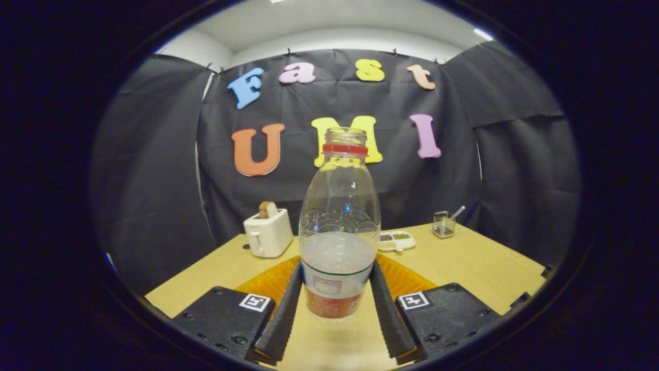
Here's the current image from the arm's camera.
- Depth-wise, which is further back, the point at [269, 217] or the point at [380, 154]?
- The point at [380, 154]
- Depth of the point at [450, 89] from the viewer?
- 75.9 centimetres
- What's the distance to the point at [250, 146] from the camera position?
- 82.1 centimetres
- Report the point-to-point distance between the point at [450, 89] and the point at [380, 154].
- 88.1 centimetres
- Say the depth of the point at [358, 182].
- 10.5 centimetres
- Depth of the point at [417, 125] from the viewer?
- 80.2 centimetres
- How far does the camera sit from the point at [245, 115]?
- 81.2 centimetres
